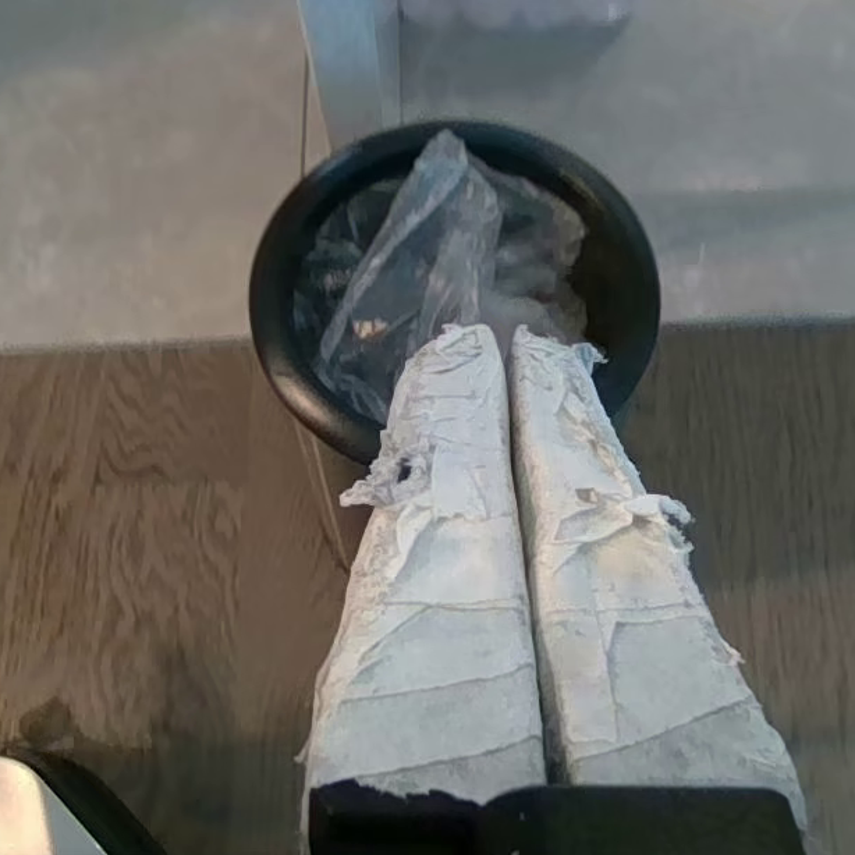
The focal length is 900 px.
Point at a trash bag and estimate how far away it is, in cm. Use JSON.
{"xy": [465, 261], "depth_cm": 43.6}
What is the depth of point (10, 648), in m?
0.721
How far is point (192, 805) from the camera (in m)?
0.674
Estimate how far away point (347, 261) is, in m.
0.492
